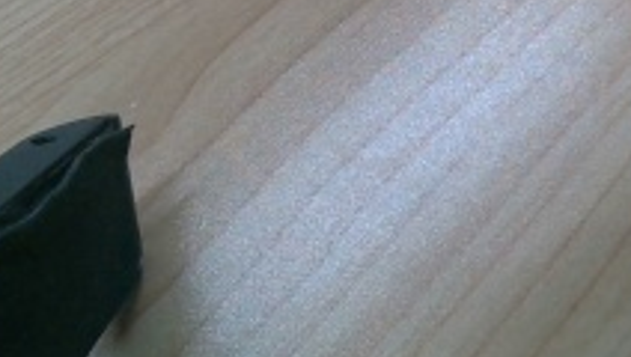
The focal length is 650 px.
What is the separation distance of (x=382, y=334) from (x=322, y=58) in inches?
1.88

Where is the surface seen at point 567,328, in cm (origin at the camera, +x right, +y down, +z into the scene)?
(3.7, 2.2, 9.1)

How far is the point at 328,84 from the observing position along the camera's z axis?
0.110 meters

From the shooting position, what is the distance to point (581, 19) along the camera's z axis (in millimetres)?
109

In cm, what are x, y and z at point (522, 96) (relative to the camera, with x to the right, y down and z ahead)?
(3.5, -1.4, 10.5)

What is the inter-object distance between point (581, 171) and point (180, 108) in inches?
2.64

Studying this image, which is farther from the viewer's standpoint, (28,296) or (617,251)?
(617,251)

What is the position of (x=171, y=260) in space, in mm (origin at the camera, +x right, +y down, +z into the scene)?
(-21, 12, 102)

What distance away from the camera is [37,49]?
0.389ft

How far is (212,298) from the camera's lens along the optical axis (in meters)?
0.099

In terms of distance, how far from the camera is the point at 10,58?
11.9 cm

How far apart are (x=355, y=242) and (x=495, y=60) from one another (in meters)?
0.040

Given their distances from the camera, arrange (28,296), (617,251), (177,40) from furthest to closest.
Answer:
(177,40)
(617,251)
(28,296)

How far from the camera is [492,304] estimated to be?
94mm

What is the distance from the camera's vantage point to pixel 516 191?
0.326 ft

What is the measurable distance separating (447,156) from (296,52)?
32 mm

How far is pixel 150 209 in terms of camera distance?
105 mm

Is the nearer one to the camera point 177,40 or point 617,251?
point 617,251

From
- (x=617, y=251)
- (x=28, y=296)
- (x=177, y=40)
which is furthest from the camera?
(x=177, y=40)

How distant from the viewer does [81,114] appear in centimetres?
11.3

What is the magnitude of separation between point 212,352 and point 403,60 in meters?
0.056

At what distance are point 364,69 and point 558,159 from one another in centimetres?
3.6
